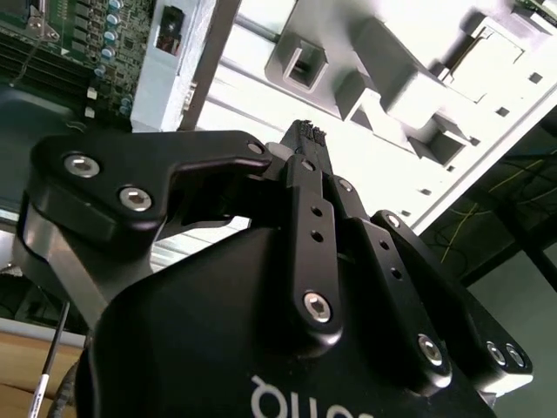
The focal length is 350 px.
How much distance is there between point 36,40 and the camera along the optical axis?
288 mm

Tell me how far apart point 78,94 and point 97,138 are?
0.29 m

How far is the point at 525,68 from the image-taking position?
33.2 centimetres

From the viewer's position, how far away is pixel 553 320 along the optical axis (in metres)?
1.44

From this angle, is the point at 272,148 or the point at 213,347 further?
the point at 272,148

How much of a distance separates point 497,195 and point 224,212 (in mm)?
1669

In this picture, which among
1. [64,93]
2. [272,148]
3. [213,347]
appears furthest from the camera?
[64,93]

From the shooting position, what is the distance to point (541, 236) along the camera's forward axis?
48.46 inches

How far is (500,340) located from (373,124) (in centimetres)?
29.6

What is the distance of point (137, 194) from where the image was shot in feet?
0.25

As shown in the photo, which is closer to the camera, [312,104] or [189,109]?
[189,109]

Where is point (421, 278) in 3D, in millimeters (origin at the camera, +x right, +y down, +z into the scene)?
(48, 23, 113)

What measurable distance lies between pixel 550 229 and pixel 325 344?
4.914ft

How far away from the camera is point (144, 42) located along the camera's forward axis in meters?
0.29

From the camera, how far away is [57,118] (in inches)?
12.44

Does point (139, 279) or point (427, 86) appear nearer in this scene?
point (139, 279)

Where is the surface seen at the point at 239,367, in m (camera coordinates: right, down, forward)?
(-0.006, 0.028, 0.060)

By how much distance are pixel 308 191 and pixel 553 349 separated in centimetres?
183.4

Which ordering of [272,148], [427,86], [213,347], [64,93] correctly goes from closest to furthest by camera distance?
1. [213,347]
2. [272,148]
3. [427,86]
4. [64,93]

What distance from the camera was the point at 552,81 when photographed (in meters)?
0.34

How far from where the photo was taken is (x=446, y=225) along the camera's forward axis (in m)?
1.59

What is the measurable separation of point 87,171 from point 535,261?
60.34 inches

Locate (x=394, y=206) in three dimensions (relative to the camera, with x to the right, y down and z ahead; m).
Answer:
(0.153, -0.001, 0.448)
